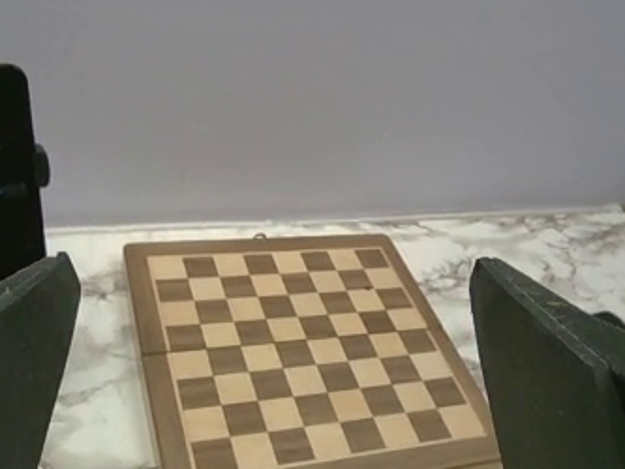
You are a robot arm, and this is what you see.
> What's the straight distance from the surface at 89,226 over to the surface at 560,226? Measure in centimetres. A rough figure will do.
59
> Measure how far the surface at 327,119 and the surface at 624,182 are from each other. Measure in centimetres. A rough figure will do.
49
> Find the distance between the surface at 594,27 and the surface at 584,325. Measure in centimetres. A rough figure will do.
81
> I'm trying to figure out if the surface at 610,453 or the surface at 594,27 is closer to the camera. Which?
surface at 610,453
